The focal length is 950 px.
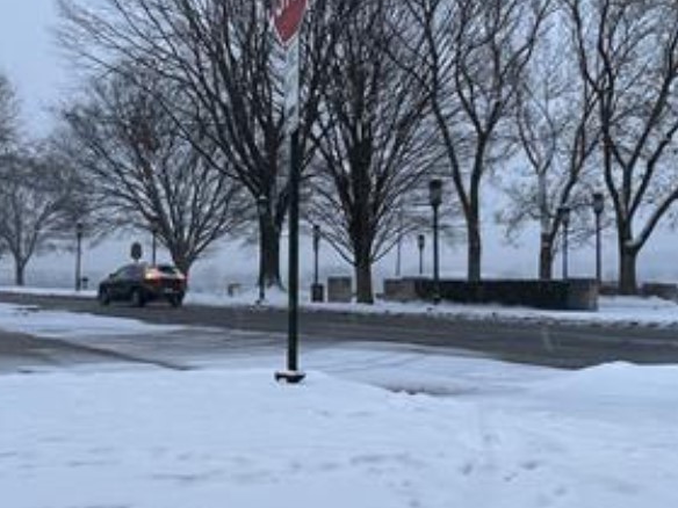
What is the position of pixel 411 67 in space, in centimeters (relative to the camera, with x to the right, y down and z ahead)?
(204, -542, 2773)

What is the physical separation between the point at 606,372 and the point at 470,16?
19.2m

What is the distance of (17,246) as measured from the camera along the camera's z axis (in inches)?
2479

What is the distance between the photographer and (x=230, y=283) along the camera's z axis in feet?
158

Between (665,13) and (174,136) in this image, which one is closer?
(665,13)

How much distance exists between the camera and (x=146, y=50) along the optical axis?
86.7 feet

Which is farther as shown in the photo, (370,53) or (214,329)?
(370,53)

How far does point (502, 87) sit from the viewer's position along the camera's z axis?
28.5m

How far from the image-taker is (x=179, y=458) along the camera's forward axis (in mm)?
3981

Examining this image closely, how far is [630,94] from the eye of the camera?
29.1 meters

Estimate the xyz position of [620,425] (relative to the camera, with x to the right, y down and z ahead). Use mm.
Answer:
(1683, 1032, 5893)

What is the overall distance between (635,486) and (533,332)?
13953 mm

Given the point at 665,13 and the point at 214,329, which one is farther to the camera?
the point at 665,13

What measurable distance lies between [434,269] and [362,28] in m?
18.5

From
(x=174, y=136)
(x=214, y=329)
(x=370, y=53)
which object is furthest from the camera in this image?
(x=174, y=136)

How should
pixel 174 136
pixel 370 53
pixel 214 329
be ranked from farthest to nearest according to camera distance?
pixel 174 136 > pixel 370 53 > pixel 214 329

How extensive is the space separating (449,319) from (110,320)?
27.6 feet

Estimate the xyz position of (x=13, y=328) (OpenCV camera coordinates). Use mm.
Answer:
(-5228, 1193, 14840)

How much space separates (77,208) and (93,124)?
395 inches

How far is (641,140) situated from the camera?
29053 mm

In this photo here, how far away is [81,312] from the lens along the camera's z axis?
21.9m

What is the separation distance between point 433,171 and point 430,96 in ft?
25.6

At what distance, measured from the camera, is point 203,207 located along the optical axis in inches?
1858
